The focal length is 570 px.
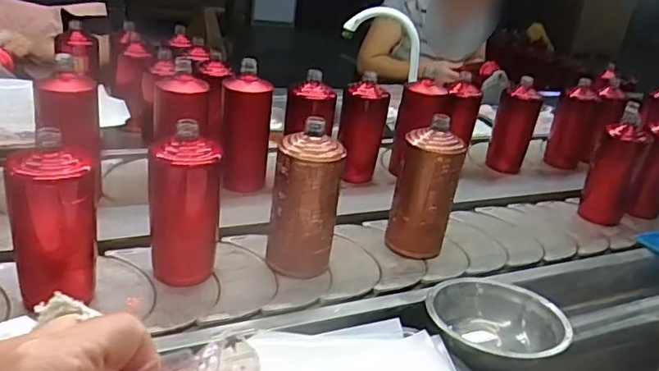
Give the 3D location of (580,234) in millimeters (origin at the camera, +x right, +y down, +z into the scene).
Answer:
(444, 86, 1012)

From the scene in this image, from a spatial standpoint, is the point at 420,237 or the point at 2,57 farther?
the point at 2,57

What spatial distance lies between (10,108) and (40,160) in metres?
0.588

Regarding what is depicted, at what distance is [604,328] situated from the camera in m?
0.777

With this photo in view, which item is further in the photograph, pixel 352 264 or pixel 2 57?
pixel 2 57

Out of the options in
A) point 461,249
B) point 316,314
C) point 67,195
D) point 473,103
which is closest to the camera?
point 67,195

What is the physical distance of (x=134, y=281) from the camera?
0.693 metres

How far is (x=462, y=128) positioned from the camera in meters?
1.146

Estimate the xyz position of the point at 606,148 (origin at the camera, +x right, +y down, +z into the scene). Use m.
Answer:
(0.504, -0.066, 1.041)

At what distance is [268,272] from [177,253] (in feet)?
0.410

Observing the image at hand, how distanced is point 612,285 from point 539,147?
0.588 metres

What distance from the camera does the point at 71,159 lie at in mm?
593

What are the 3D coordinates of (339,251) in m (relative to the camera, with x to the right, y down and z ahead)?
(0.015, 0.093, 0.811)

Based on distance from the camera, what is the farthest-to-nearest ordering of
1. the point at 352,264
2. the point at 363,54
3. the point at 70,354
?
the point at 363,54 → the point at 352,264 → the point at 70,354

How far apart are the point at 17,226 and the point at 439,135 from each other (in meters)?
0.538

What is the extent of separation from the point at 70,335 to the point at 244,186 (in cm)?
78.4

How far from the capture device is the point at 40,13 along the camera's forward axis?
53.96 inches

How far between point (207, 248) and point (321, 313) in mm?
161

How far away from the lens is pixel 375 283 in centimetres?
76.0

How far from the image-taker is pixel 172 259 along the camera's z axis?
0.691 m

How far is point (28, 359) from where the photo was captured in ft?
0.608

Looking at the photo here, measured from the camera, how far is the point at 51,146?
1.907ft

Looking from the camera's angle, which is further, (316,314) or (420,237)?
(420,237)
